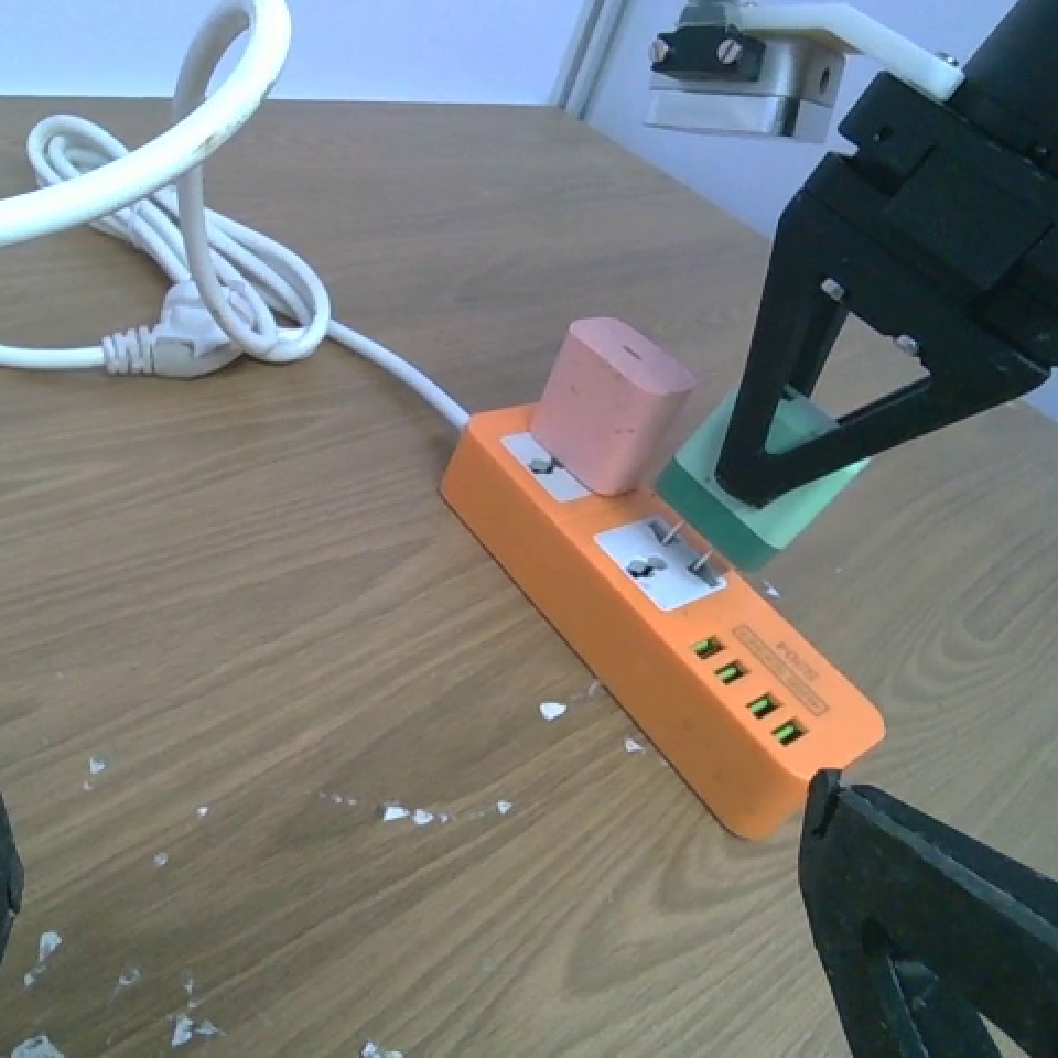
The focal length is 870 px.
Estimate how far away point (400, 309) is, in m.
0.407
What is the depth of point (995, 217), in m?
0.167
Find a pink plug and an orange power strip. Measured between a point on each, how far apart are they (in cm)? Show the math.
Pink plug: pixel (616, 391), depth ≈ 26.7 cm
Orange power strip: pixel (748, 710), depth ≈ 23.4 cm
Difference across the image ≈ 9.7 cm
Depth difference = 26.7 − 23.4 = 3.3 cm
Straight-line distance = √(difference across the image² + depth difference²) = √(9.7² + 3.3²) = 10.2 cm
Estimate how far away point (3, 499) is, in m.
0.262
